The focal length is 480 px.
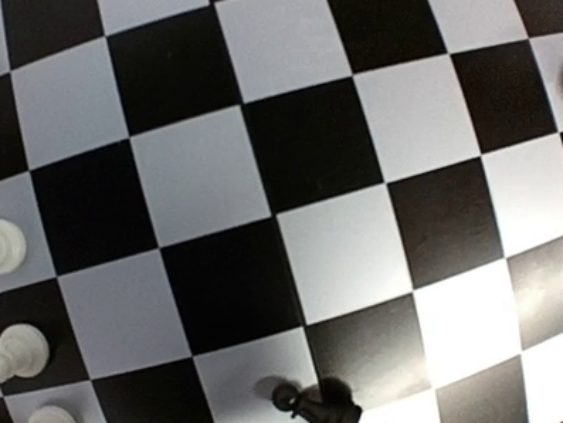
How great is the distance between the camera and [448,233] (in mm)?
132

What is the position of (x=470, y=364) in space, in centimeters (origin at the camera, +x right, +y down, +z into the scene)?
(5.8, 4.6, 13.3)

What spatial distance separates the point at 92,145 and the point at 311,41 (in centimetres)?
6.8

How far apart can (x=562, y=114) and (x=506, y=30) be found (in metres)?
0.032

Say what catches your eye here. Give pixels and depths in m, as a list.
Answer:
- small black pawn (321, 413): 0.125 m

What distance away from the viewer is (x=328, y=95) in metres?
0.130

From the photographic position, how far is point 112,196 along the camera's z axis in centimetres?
12.5

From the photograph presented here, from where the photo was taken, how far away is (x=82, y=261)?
0.409 feet

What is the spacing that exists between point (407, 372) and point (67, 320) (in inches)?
3.92

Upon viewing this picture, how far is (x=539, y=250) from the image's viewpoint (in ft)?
0.442

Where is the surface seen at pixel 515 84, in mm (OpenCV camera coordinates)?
(74, -39, 134)

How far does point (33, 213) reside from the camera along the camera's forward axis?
4.86 inches

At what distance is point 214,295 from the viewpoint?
127 millimetres

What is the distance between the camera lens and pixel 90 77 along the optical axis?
12.5 cm

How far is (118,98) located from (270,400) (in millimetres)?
95
